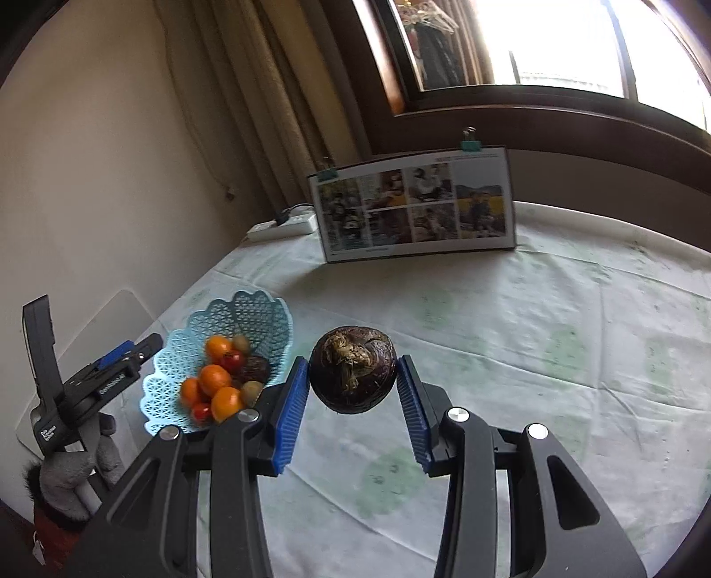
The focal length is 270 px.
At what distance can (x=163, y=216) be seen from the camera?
27.03 inches

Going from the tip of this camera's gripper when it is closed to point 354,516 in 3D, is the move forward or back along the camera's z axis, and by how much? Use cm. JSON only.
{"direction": "forward", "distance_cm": 2.3}

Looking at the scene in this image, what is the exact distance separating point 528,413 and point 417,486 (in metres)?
0.104

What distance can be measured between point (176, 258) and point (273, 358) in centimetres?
69.4

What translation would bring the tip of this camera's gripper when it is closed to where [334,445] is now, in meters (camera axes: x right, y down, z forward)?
(-0.017, 0.092, 0.077)

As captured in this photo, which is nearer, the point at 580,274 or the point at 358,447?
the point at 358,447

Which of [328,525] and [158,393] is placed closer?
[328,525]

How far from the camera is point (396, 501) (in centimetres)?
15.4

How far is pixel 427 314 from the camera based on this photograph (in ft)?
0.959

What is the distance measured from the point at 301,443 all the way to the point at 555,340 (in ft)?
0.844

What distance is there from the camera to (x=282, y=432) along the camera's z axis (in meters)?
0.074

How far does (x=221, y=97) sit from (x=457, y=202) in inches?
35.69

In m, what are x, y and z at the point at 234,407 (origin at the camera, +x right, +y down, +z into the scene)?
(-0.115, 0.110, 0.231)

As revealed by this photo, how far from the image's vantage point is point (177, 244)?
29.38 inches

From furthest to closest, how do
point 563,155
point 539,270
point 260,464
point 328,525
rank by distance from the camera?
point 563,155, point 539,270, point 328,525, point 260,464

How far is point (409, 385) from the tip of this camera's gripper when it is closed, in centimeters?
3.7

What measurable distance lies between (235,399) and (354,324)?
15.6cm

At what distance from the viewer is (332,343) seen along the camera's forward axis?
117mm

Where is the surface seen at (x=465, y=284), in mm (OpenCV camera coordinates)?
(135, -10, 308)

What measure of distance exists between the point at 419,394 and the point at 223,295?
46.3 cm

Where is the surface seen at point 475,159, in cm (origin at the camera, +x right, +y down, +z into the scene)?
(16.0, -17.6, 30.2)

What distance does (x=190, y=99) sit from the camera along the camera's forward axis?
61.7 cm

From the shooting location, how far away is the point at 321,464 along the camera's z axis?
19.4cm

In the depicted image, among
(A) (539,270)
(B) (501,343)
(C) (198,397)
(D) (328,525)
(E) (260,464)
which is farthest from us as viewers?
(A) (539,270)

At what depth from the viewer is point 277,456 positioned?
6.5 cm

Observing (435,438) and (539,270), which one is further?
(539,270)

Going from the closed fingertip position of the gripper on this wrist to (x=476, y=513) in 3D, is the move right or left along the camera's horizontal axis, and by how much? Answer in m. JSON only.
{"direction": "right", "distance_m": 0.025}
